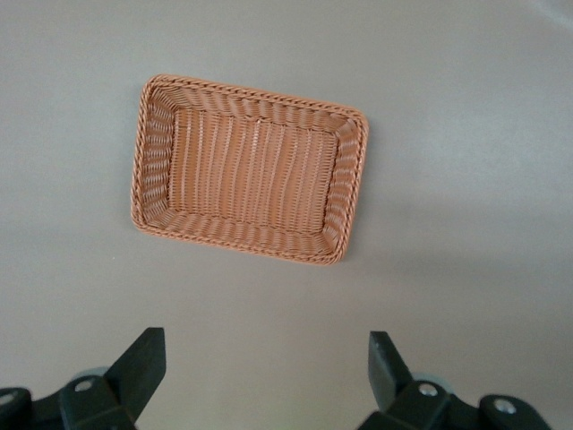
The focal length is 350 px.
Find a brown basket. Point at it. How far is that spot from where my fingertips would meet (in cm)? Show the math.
Where the fingertips would meet: at (267, 350), depth ≈ 16.4 cm
Brown basket: at (243, 169), depth ≈ 58.8 cm
Forward = object depth - fingertip depth = 58.8 - 16.4 = 42.4 cm
Right of the fingertips ≈ -6.6 cm
Down from the fingertips ≈ -14.5 cm
Total distance = √(forward² + right² + down²) = √(42.4² + (-6.6)² + (-14.5)²) = 45.3 cm
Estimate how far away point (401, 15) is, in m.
0.550
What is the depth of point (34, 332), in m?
0.646
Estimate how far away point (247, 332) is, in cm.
63.8
